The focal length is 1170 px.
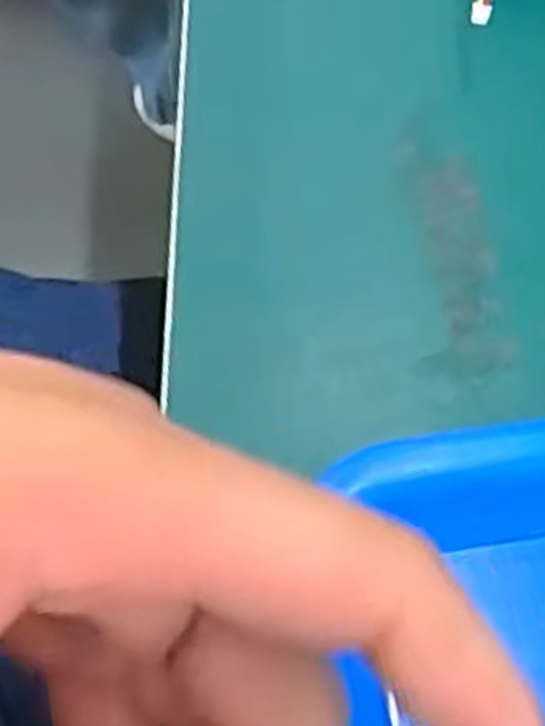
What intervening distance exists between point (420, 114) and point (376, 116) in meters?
0.012

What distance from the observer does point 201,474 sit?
6.25 inches

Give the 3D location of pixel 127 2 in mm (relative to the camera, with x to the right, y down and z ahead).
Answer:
(-125, -312, 995)

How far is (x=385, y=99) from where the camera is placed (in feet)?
0.977

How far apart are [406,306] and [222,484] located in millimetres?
136

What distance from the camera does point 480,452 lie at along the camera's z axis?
0.247m

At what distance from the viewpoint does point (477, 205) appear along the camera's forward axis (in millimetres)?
292

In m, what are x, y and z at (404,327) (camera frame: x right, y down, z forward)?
(0.032, -0.009, 0.283)

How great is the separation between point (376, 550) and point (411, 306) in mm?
133

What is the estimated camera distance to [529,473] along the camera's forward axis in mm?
247

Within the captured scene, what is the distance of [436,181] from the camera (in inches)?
11.59

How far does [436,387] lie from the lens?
277mm

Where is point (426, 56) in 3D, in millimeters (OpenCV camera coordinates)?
(41, -81, 299)

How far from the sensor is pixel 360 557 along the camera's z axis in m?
0.159

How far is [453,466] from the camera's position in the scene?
24.7 centimetres
